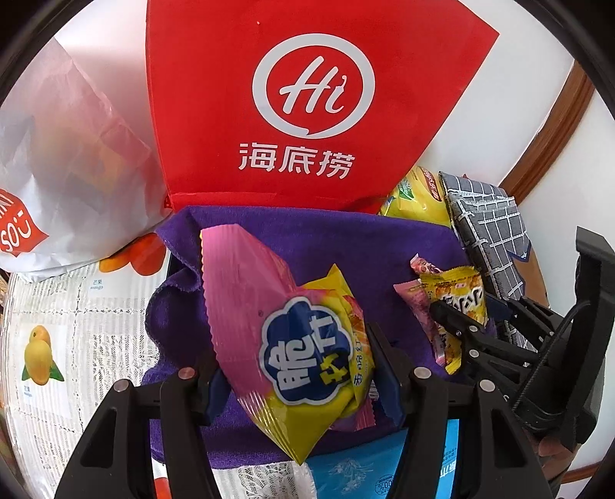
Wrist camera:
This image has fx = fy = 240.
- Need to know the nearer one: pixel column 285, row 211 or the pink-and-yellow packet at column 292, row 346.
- the pink-and-yellow packet at column 292, row 346
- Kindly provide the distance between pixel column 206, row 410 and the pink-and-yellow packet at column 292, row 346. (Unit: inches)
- 1.6 inches
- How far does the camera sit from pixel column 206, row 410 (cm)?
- 6.4 centimetres
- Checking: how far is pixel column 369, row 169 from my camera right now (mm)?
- 195 millimetres
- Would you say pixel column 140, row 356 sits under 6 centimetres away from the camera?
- no
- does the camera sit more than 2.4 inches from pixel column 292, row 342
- yes
